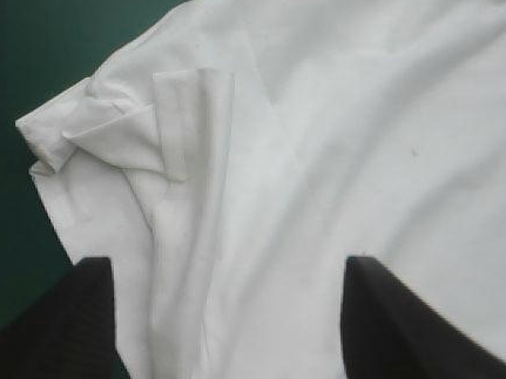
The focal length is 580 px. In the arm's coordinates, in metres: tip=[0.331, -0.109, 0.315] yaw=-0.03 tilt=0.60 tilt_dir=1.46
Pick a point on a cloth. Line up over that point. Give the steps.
Cloth: pixel (385, 127)
Going straight down, the gripper lands at: (212, 288)
Gap right in the image ≈ 0.113 m
Gap up in the image ≈ 0.096 m
Image right, in the arm's axes = (cos(yaw), sin(yaw)) = (cos(-0.03), sin(-0.03)) = (1.000, -0.030)
Image up, in the arm's axes = (-sin(yaw), cos(yaw)) = (0.030, 1.000)
Move = gap right × image right + gap up × image up = 0.113 × (1.000, -0.030) + 0.096 × (0.030, 1.000) = (0.116, 0.093) m
New position = tip + move = (0.331, -0.109) + (0.116, 0.093) = (0.447, -0.016) m
Distance to move = √(0.116² + 0.093²) = 0.149 m
Lined up already (within 0.02 m)? 0.149 ≥ 0.02, so no
